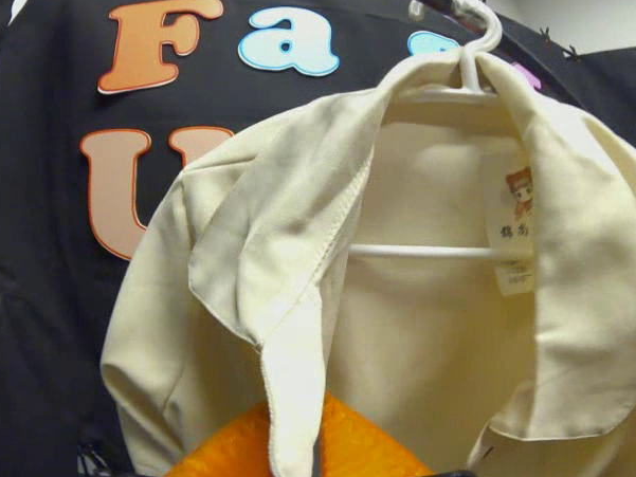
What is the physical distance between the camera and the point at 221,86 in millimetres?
605

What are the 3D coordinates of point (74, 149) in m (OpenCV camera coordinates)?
(-0.507, -0.214, 0.553)

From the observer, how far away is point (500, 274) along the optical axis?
166 millimetres

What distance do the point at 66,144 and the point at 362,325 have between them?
731 millimetres

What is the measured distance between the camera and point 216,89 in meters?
0.603

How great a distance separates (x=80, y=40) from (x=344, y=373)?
35.40 inches

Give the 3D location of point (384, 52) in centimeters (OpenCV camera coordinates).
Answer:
(16.8, -50.8, 69.2)

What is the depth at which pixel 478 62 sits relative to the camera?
151 millimetres

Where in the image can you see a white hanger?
(467, 59)

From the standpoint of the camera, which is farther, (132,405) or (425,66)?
(132,405)

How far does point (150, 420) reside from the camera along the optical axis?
0.181 meters

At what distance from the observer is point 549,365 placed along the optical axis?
0.104m

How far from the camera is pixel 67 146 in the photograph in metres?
0.553

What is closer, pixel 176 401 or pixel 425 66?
pixel 425 66

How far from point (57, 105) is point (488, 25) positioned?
2.637ft

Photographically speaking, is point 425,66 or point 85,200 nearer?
point 425,66

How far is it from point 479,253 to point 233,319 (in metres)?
0.129

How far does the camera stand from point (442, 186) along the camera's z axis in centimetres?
17.0
